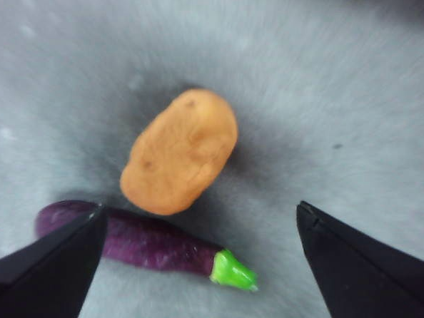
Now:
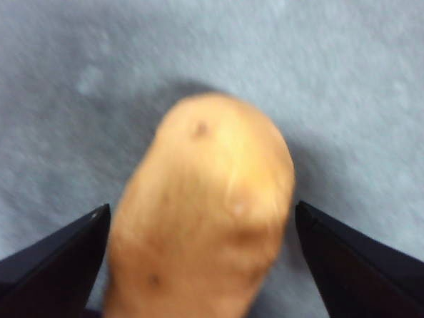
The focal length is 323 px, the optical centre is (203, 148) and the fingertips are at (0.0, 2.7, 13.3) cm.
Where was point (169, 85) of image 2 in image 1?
[180, 86]
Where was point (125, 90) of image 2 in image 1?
[155, 88]
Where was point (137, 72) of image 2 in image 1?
[163, 78]
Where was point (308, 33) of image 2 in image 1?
[259, 58]
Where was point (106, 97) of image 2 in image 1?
[144, 91]
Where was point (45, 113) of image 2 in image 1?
[109, 99]
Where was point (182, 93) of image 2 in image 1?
[187, 90]
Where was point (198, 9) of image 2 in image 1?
[199, 44]
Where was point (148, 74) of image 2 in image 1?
[169, 79]
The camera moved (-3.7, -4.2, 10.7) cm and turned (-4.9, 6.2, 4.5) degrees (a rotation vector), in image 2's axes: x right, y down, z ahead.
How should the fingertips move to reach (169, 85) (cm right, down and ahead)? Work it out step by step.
Same point in image 1: (180, 86)
Lens distortion: small
Corrected for the turn = (180, 86) rotated by (4.9, -6.2, -4.5) degrees = (138, 59)
Shift in x = 138 - 169 = -31 px
Pixels from centre = 138 - 203 = -65 px
Depth = (focal length * move right - pixels from centre * move ahead) / shift = (323 * (-3.7) - (-65) * 10.7) / (-31) = (-1195.1 - (-695.5)) / (-31) = -499.6 / (-31) = 16.1 cm
Right of the camera = (x - centre x) * depth / focal length = (169 - 203) * 16.1 / 323 = -1.7 cm
Down from the camera = (y - centre y) * depth / focal length = (85 - 148) * 16.1 / 323 = -3.1 cm
From the fingertips = (right, down, depth) - fingertips = (-1.7, -3.1, 16.1) - (0.0, 2.7, 13.3) = (-1.7, -5.8, 2.8) cm
Between the fingers? no
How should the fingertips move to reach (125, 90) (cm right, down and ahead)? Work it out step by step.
Same point in image 1: (155, 88)
Lens distortion: small
Corrected for the turn = (155, 88) rotated by (4.9, -6.2, -4.5) degrees = (111, 63)
Shift in y = 63 - 90 = -27 px
Pixels from centre = 63 - 148 = -85 px
Depth = (focal length * move down - pixels from centre * move ahead) / shift = (323 * (-4.2) - (-85) * 10.7) / (-27) = (-1356.6 - (-909.5)) / (-27) = -447.1 / (-27) = 16.6 cm
Right of the camera = (x - centre x) * depth / focal length = (125 - 203) * 16.6 / 323 = -4.0 cm
Down from the camera = (y - centre y) * depth / focal length = (90 - 148) * 16.6 / 323 = -3.0 cm
From the fingertips = (right, down, depth) - fingertips = (-4.0, -3.0, 16.6) - (0.0, 2.7, 13.3) = (-4.0, -5.7, 3.3) cm
Between the fingers? no
